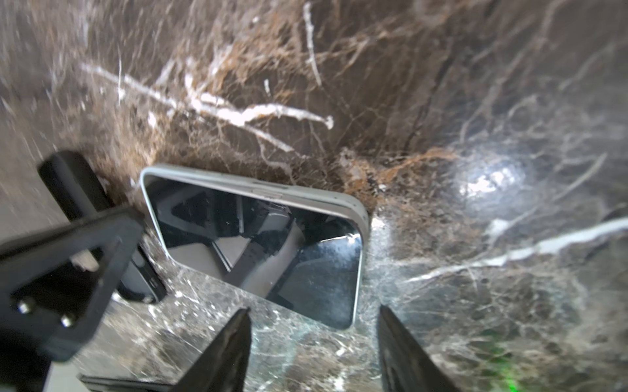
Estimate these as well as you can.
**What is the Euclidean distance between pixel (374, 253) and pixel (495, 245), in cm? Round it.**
It comes to 5 cm.

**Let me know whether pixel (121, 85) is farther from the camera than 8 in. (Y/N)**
N

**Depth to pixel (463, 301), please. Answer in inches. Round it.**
It's 4 in away.

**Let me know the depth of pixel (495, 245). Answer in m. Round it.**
Somewhere near 0.09 m.

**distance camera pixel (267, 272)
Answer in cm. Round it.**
13 cm.

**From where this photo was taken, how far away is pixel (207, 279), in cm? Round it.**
Around 18 cm.

